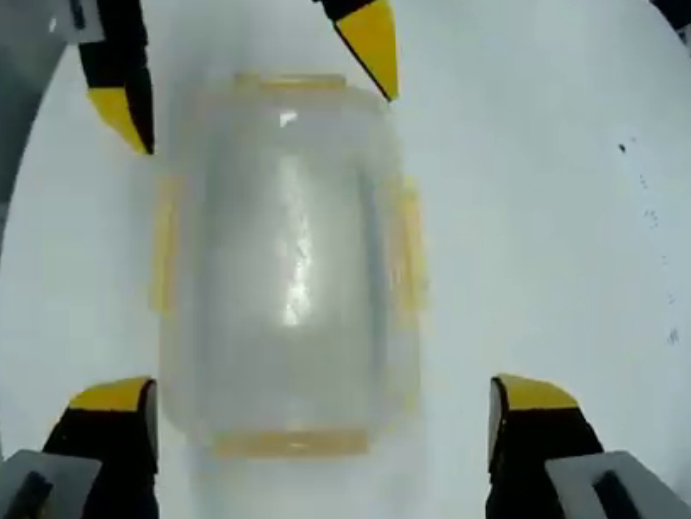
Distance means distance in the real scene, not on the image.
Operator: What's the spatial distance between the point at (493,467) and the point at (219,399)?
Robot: 16.5 cm
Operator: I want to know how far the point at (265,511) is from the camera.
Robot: 18.0 cm
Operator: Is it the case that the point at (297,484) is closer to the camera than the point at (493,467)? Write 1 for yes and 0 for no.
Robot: 0
